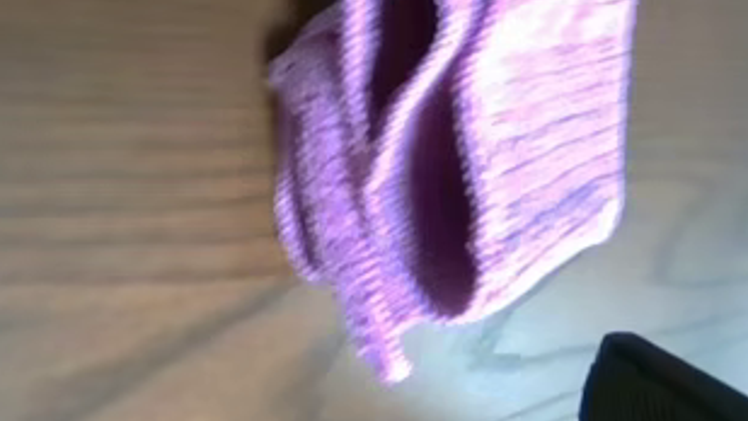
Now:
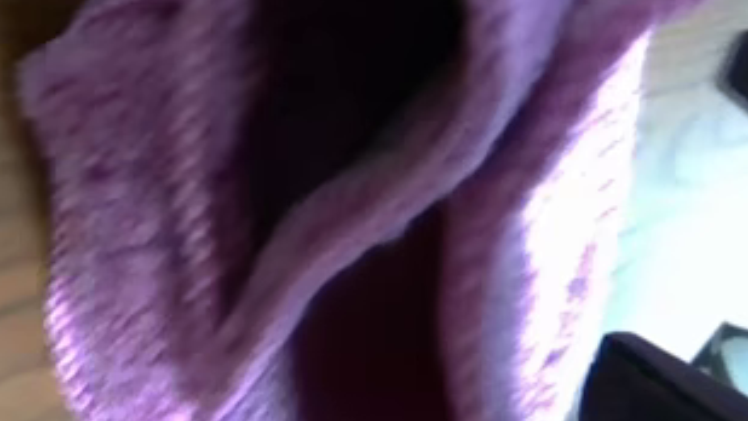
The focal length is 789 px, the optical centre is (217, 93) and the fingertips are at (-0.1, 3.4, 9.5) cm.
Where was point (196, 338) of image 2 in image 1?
[357, 163]
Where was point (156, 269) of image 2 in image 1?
[338, 136]
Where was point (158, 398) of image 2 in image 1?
[341, 204]
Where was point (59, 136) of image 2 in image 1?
[289, 88]
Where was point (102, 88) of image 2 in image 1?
[308, 65]
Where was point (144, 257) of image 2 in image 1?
[333, 131]
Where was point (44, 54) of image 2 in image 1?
[281, 57]
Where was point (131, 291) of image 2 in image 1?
[327, 149]
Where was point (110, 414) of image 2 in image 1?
[317, 217]
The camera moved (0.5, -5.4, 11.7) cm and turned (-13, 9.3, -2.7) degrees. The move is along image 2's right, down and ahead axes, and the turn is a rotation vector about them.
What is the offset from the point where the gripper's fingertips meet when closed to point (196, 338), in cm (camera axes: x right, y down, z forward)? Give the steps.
In image 1: (357, 163)
Lens distortion: small
With the camera's turn undone = (357, 163) rotated by (13, -9.3, 2.7) degrees = (228, -13)
Disparity in y = -13 − 338 = -351 px
Pixels from centre = -13 − 93 = -106 px
Depth = (focal length × move down − pixels from centre × move ahead) / disparity = (789 × (-5.4) − (-106) × 11.7) / (-351) = (-4260.6 − (-1240.2)) / (-351) = -3020.4 / (-351) = 8.6 cm
Right of the camera = (x − centre x) × depth / focal length = (196 − 217) × 8.6 / 789 = -0.2 cm
Down from the camera = (y − centre y) × depth / focal length = (338 − 93) × 8.6 / 789 = 2.7 cm
Offset = (right, down, depth) − fingertips = (-0.2, 2.7, 8.6) − (-0.1, 3.4, 9.5) = (-0.1, -0.7, -0.9) cm
Between the fingers? maybe
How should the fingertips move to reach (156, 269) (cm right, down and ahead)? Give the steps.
In image 1: (338, 136)
Lens distortion: small
With the camera's turn undone = (338, 136) rotated by (13, -9.3, 2.7) degrees = (211, -42)
Disparity in y = -42 − 269 = -311 px
Pixels from centre = -42 − 93 = -135 px
Depth = (focal length × move down − pixels from centre × move ahead) / disparity = (789 × (-5.4) − (-135) × 11.7) / (-311) = (-4260.6 − (-1579.5)) / (-311) = -2681.1 / (-311) = 8.6 cm
Right of the camera = (x − centre x) × depth / focal length = (156 − 217) × 8.6 / 789 = -0.7 cm
Down from the camera = (y − centre y) × depth / focal length = (269 − 93) × 8.6 / 789 = 1.9 cm
Offset = (right, down, depth) − fingertips = (-0.7, 1.9, 8.6) − (-0.1, 3.4, 9.5) = (-0.6, -1.5, -0.9) cm
Between the fingers? maybe
